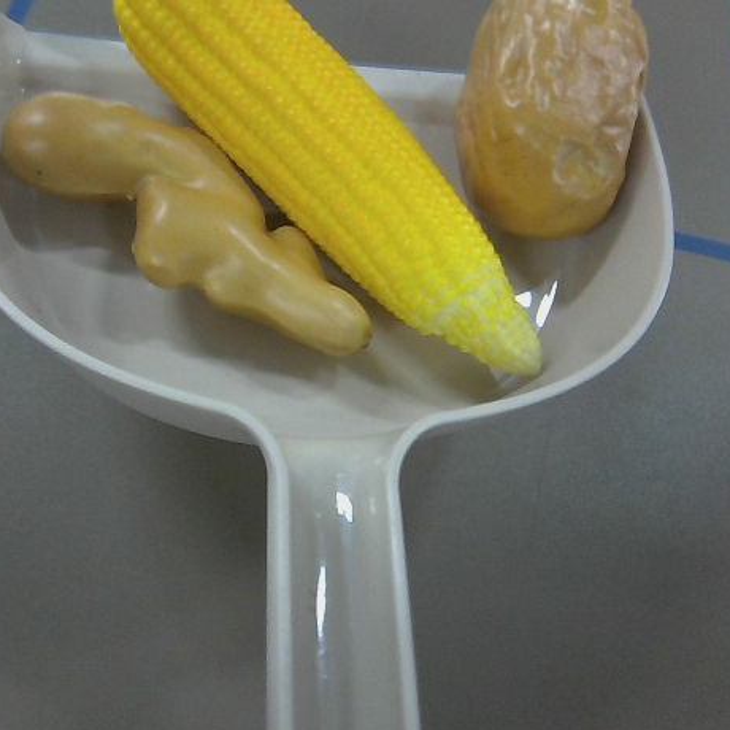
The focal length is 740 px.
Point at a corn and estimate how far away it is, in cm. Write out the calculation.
Position in the image: (262, 83)
Edge pixels: (292, 219), (396, 116)
Apparent size = √((396 − 292)² + (219 − 116)²) = 146 px
Physical size ≈ 4.4 cm
Distance = focal length × physical size / apparent size = 740 × 4.4 / 146 = 22.3 cm
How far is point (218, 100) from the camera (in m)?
0.23
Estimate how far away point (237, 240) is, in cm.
22.2
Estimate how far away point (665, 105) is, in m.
0.39
